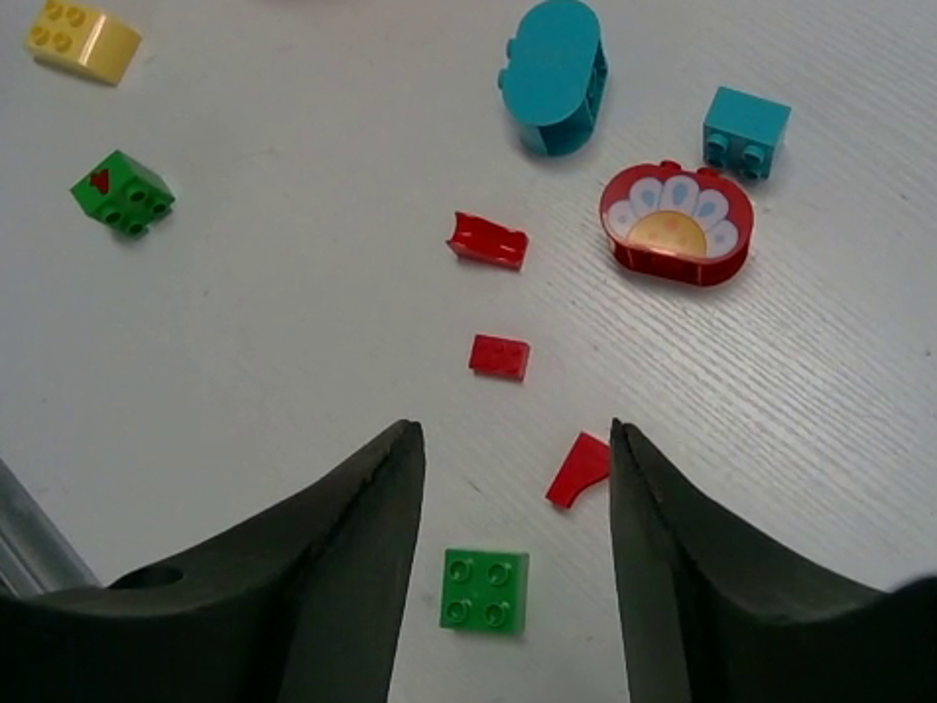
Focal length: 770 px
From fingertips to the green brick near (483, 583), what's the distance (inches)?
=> 7.2 inches away.
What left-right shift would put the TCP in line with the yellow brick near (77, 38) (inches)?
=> Estimate: 9.9 inches left.
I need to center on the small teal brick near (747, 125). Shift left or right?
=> Pretty sure it's right.
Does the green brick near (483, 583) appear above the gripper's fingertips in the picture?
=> No.
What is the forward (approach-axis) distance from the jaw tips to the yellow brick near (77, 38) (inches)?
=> 12.2 inches more.
